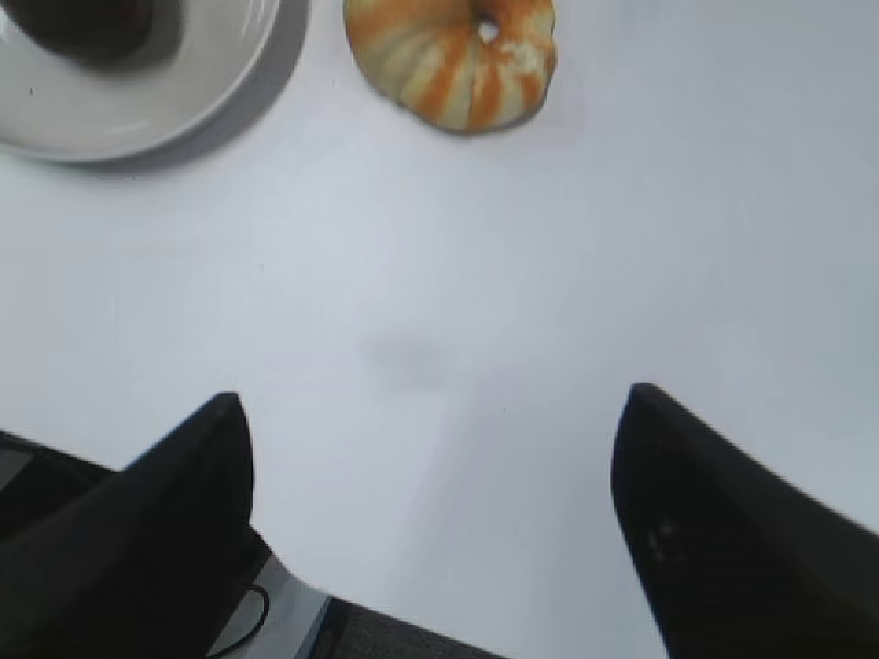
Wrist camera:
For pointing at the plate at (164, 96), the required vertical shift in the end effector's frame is up.
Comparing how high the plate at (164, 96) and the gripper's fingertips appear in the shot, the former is higher.
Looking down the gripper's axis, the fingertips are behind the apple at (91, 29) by 226 mm.
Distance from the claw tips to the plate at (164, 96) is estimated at 279 mm.
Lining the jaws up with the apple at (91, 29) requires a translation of 147 mm to the left and 60 mm up.
